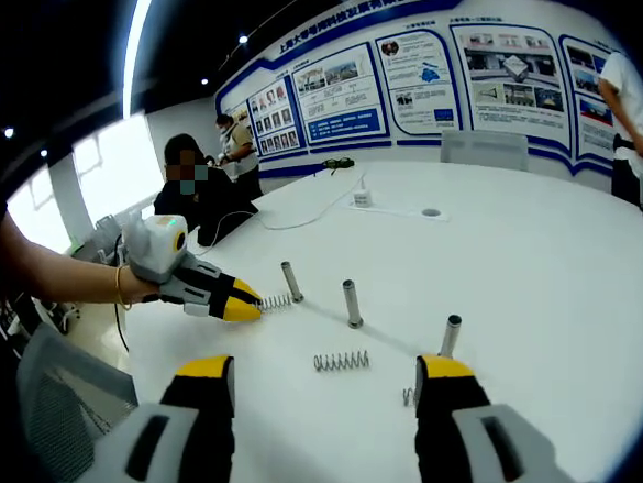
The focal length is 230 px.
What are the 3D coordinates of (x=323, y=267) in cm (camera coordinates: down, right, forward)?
(4.1, 0.3, 36.1)

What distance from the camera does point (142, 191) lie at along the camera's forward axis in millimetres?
3256

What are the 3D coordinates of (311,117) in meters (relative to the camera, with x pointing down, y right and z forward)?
(-1.570, -0.130, 2.620)

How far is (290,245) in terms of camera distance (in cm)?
45.6

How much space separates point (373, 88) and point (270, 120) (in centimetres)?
177.4

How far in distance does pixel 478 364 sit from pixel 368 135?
247.3cm

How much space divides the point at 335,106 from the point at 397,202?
229.5 cm

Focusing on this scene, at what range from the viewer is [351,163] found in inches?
43.98

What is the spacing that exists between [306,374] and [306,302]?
0.111m

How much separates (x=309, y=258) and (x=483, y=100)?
6.621 ft

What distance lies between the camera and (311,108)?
2540 millimetres

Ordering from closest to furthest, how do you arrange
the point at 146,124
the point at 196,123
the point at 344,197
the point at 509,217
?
1. the point at 509,217
2. the point at 344,197
3. the point at 146,124
4. the point at 196,123

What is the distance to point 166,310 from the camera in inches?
13.27

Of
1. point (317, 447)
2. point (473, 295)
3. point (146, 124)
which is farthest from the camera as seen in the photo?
point (146, 124)

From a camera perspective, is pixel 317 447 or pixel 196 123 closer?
pixel 317 447

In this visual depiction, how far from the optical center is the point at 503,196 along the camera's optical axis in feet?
1.511

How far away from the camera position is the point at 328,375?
19.1 cm

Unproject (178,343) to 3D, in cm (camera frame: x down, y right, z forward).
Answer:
(14.2, -20.4, 25.9)

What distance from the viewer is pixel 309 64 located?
7.223ft

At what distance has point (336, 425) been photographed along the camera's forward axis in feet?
0.472

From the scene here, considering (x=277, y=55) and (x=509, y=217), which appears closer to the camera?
(x=509, y=217)

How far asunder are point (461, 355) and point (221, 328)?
290 mm

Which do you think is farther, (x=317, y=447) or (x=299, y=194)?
(x=299, y=194)
